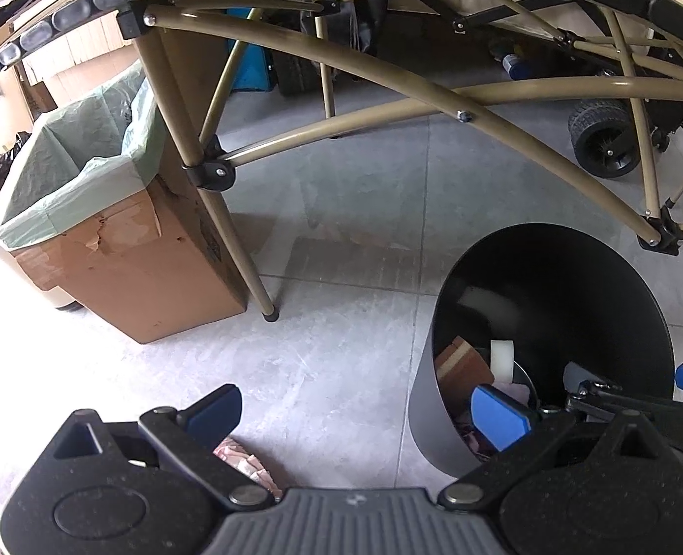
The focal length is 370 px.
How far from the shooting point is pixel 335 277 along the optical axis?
1.911 ft

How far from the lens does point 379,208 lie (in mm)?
643

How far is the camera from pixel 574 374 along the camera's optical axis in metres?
0.178

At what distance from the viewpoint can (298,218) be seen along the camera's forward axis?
648 mm

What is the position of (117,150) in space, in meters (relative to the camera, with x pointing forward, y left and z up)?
(0.448, 0.333, 0.192)

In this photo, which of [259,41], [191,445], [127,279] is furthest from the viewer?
[127,279]

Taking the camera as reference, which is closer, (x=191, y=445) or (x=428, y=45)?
(x=191, y=445)

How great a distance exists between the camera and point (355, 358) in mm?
515

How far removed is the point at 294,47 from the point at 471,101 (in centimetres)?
10.3

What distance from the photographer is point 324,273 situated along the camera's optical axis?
58.8cm

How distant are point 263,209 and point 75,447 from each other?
626mm

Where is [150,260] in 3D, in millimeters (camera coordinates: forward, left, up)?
(389, 223, 22)

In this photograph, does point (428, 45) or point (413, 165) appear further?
point (428, 45)

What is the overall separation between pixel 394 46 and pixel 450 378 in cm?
101.1

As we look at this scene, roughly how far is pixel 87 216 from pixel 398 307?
1.422ft

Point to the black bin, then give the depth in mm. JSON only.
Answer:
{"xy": [553, 343], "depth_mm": 391}

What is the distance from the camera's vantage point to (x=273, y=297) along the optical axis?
574 mm

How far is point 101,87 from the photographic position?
1.236ft
